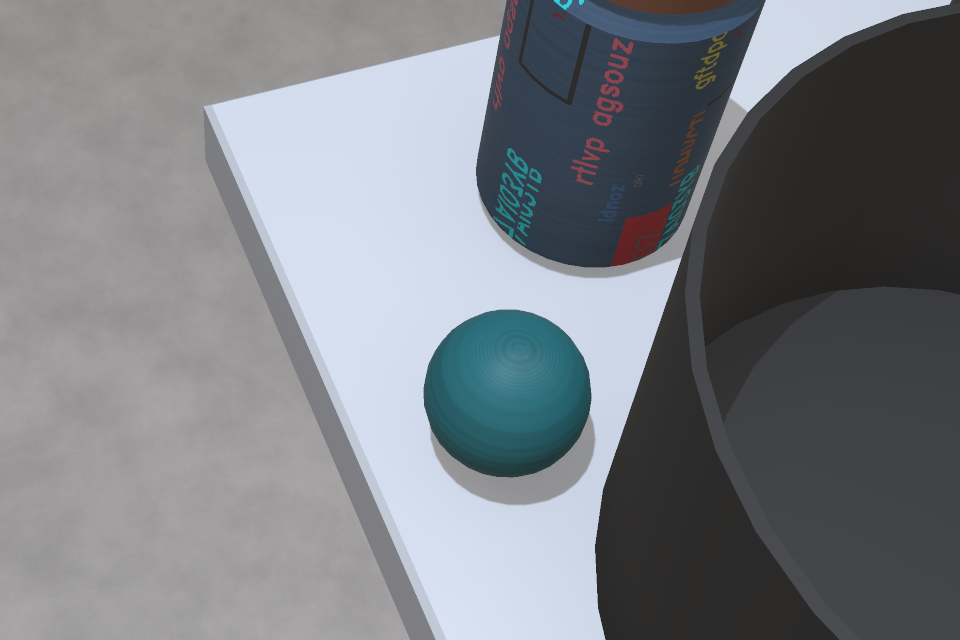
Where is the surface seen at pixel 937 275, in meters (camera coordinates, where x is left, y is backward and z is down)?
(-0.132, -0.454, -0.013)

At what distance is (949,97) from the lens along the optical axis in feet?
1.28

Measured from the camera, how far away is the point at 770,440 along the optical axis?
0.42m

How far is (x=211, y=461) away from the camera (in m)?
1.22

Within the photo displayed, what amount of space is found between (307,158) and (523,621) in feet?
0.51

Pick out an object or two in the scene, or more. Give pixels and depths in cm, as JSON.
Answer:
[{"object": "ball", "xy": [507, 393], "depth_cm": 38.1}]

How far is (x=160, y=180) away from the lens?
1.36m

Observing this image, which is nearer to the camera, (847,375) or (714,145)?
(847,375)

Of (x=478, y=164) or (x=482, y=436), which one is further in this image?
(x=478, y=164)

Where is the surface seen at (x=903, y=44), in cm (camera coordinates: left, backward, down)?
(-9.8, -36.6, -6.4)

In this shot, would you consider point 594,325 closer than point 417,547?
No

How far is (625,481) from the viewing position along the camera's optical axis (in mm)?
366

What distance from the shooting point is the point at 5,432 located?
1.21 m

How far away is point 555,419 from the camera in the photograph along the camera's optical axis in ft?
1.26

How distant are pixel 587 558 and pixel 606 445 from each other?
1.34 inches

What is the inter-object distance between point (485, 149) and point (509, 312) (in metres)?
0.07

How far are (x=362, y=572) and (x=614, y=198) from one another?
80.4 cm

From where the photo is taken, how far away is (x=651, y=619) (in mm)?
350
